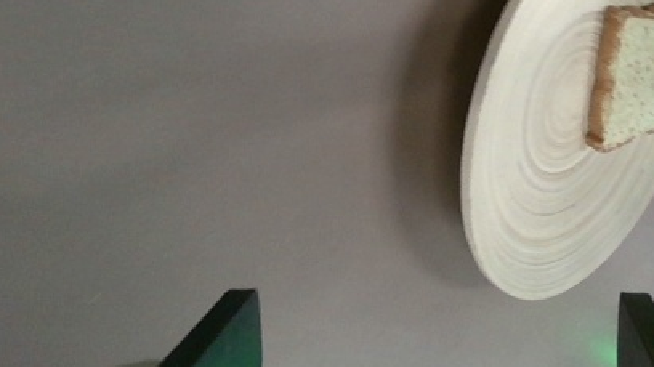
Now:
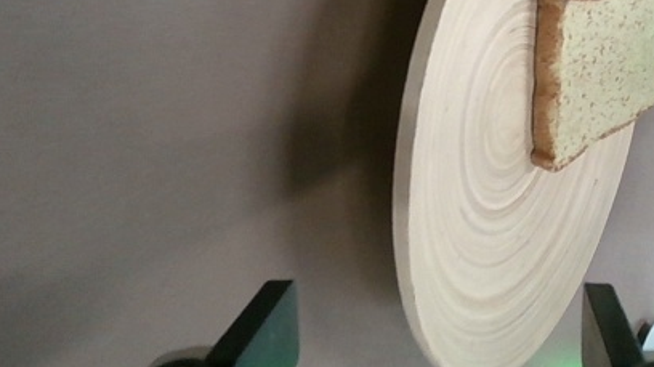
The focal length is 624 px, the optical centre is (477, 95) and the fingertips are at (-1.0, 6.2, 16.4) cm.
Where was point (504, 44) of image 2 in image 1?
[571, 43]
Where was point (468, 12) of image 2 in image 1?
[542, 15]
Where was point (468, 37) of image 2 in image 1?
[540, 34]
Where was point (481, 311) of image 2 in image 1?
[525, 246]
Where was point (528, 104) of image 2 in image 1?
[587, 95]
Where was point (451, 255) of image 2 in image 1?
[505, 196]
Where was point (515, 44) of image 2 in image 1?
[581, 45]
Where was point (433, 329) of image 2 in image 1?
[484, 244]
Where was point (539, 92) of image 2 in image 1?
[597, 86]
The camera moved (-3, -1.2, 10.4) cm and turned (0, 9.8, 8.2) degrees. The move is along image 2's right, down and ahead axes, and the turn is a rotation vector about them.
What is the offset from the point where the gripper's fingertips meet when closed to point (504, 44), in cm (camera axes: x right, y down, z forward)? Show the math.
Match in image 1: (571, 43)
Lens distortion: small
With the camera's turn undone = (571, 43) rotated by (0, -9.8, -8.2) degrees = (456, 38)
Shift in x = 456 - 504 = -48 px
Pixels from centre = 456 - 477 = -21 px
Depth = (focal length · move right - pixels from centre · move ahead) / shift = (624 · (-3) - (-21) · 10.4) / (-48) = (-1872 - (-218.4)) / (-48) = -1653.6 / (-48) = 34.4 cm
Right of the camera = (x - centre x) · depth / focal length = (504 - 477) · 34.4 / 624 = 1.5 cm
Down from the camera = (y - centre y) · depth / focal length = (44 - 95) · 34.4 / 624 = -2.8 cm
Offset = (right, down, depth) - fingertips = (1.5, -2.8, 34.4) - (-1.0, 6.2, 16.4) = (2.5, -9.0, 18.0) cm
Between the fingers? no
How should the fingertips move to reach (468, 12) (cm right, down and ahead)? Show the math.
Match in image 1: (542, 15)
Lens distortion: small
With the camera's turn undone = (542, 15) rotated by (0, -9.8, -8.2) degrees = (423, 14)
Shift in x = 423 - 468 = -45 px
Pixels from centre = 423 - 477 = -54 px
Depth = (focal length · move right - pixels from centre · move ahead) / shift = (624 · (-3) - (-54) · 10.4) / (-45) = (-1872 - (-561.6)) / (-45) = -1310.4 / (-45) = 29.1 cm
Right of the camera = (x - centre x) · depth / focal length = (468 - 477) · 29.1 / 624 = -0.4 cm
Down from the camera = (y - centre y) · depth / focal length = (12 - 95) · 29.1 / 624 = -3.9 cm
Offset = (right, down, depth) - fingertips = (-0.4, -3.9, 29.1) - (-1.0, 6.2, 16.4) = (0.6, -10.1, 12.7) cm
Between the fingers? no
